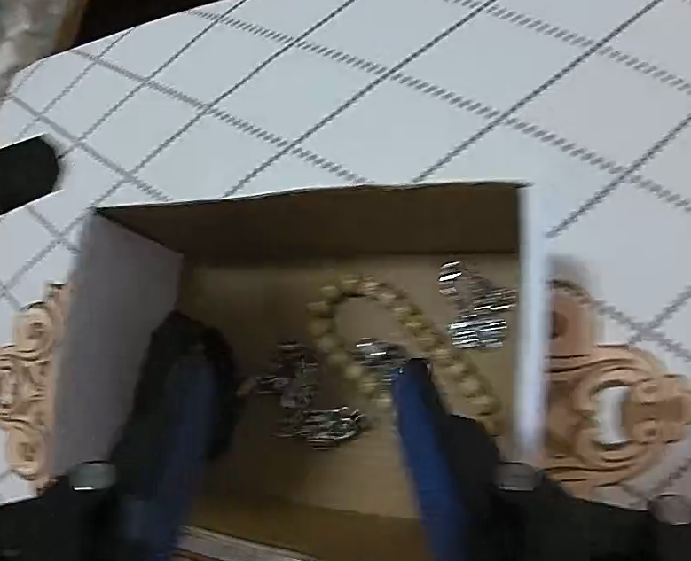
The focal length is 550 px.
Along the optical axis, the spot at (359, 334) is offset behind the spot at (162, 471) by 15.1 centimeters.
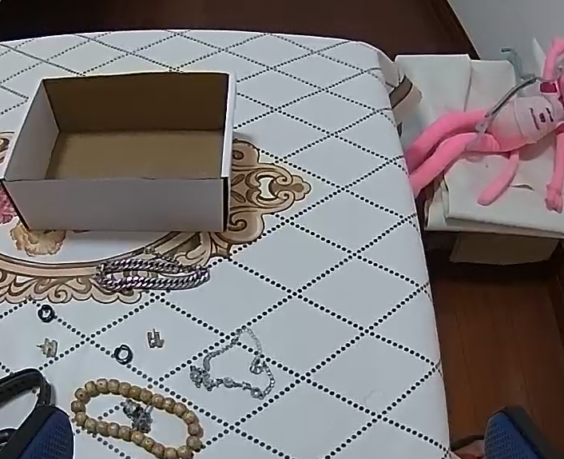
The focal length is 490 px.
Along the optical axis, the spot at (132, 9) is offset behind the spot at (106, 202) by 94.6 centimeters.
